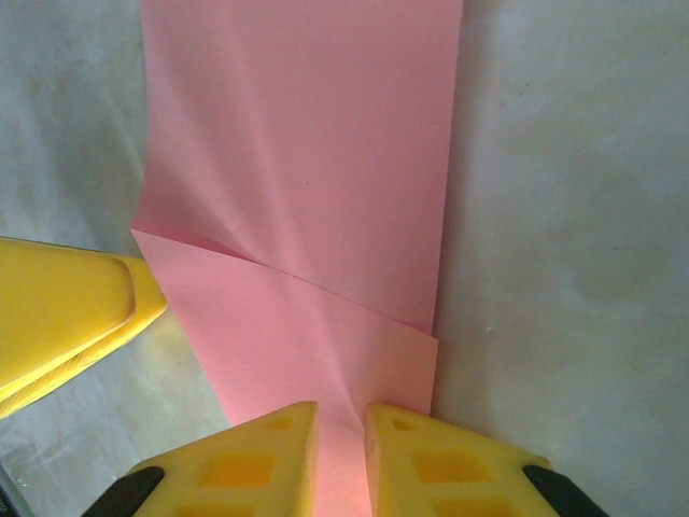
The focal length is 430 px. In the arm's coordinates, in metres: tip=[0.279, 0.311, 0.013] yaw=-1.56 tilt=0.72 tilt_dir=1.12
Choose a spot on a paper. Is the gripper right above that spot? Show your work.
Paper: at (303, 141)
Going straight down, the gripper lands at: (356, 417)
Gap right in the image ≈ -0.014 m
Gap up in the image ≈ 0.062 m
Image right, in the arm's axes = (cos(yaw), sin(yaw)) = (cos(-1.56), sin(-1.56)) = (0.011, -1.000)
Image up, in the arm's axes = (-sin(yaw), cos(yaw)) = (1.000, 0.011)
Move = gap right × image right + gap up × image up = -0.014 × (0.011, -1.000) + 0.062 × (1.000, 0.011) = (0.062, 0.015) m
New position = tip + move = (0.279, 0.311) + (0.062, 0.015) = (0.341, 0.326) m
Length of the move = √(0.062² + 0.015²) = 0.064 m
Lined up (within 0.02 m)? 0.064 ≥ 0.02, so no
